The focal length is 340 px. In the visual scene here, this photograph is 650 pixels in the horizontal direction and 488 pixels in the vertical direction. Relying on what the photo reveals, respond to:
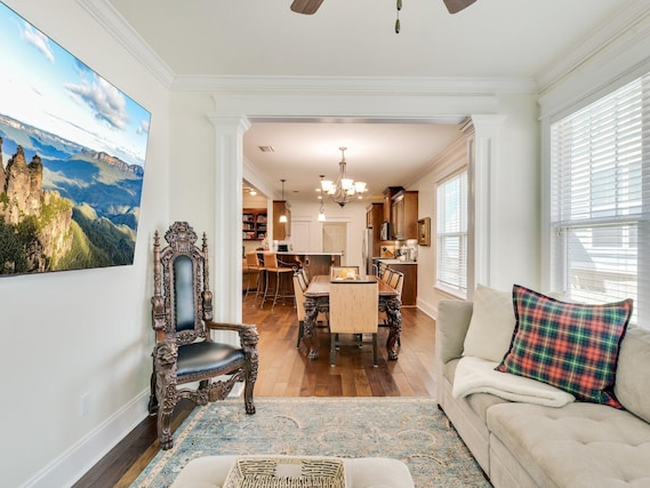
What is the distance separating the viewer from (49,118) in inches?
60.7

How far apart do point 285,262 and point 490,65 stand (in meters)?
5.58

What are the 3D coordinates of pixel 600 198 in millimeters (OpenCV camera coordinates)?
(1862, -309, 2260)

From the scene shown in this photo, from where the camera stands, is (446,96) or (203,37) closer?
(203,37)

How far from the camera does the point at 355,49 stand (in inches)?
95.6

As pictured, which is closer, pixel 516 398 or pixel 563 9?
pixel 516 398

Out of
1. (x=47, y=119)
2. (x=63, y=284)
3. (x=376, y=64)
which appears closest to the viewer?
(x=47, y=119)

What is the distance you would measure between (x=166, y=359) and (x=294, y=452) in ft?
3.07

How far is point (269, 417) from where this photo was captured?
2434 millimetres

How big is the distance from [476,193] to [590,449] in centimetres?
204

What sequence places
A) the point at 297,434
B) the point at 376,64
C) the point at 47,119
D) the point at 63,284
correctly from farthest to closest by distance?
1. the point at 376,64
2. the point at 297,434
3. the point at 63,284
4. the point at 47,119

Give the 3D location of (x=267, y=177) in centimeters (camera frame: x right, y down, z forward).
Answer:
(-117, -137, 717)

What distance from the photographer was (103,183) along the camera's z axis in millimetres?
1948

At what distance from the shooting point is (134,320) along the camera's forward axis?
8.10ft

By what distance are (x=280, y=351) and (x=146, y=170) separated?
237cm

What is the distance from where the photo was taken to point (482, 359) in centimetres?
210

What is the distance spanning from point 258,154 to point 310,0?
4.01 m

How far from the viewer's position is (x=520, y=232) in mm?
2869

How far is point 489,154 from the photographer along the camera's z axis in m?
2.86

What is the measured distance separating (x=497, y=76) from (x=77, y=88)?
290cm

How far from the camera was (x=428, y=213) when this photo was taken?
243 inches

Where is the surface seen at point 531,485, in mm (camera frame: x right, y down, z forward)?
(807, 939, 1314)

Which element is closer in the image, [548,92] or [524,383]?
[524,383]
